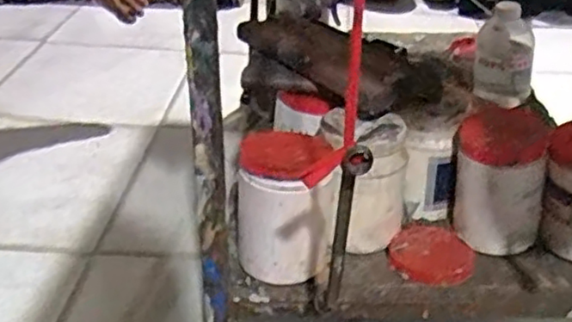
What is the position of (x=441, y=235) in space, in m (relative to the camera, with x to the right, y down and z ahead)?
(0.190, 0.090, 0.788)

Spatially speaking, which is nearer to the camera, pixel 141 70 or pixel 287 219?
pixel 287 219

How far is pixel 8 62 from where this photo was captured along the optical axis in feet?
5.541

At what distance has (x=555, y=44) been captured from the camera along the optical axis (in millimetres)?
1954

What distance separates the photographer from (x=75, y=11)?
199.0cm

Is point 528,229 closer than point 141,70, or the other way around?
point 528,229

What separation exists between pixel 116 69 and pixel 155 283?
2.613ft

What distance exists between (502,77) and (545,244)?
0.463 meters

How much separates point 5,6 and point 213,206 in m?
1.604

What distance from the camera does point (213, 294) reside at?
0.722m

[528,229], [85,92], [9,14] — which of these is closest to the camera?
[528,229]

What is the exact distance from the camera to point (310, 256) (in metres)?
0.728

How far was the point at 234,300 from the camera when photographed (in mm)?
731

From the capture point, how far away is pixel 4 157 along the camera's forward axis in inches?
51.35

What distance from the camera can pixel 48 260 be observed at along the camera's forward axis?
1046mm

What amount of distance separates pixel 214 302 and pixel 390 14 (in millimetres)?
1590

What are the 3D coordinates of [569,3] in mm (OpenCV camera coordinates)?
(998, -554, 2202)

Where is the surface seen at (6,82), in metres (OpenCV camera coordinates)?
(-0.644, -0.186, 1.585)

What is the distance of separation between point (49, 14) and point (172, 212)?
108.9 centimetres

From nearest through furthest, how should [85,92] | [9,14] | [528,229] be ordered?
[528,229]
[85,92]
[9,14]

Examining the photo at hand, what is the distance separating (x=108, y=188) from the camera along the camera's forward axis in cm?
121.5

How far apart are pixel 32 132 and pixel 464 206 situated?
973 mm
